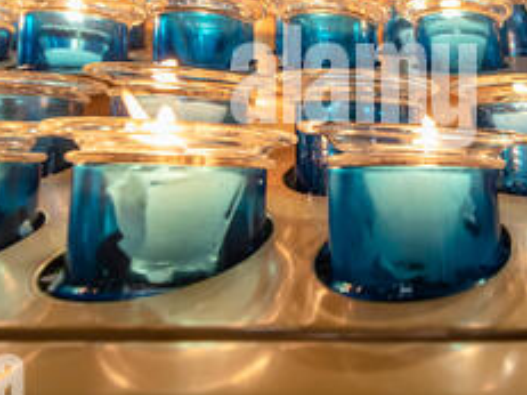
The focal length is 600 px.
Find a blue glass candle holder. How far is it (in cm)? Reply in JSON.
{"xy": [160, 202], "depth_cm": 16.5}
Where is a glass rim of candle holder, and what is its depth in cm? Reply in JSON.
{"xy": [167, 142], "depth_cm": 16.6}
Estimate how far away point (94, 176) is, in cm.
16.6
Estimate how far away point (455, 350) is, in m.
0.15
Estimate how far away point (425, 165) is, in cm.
16.5
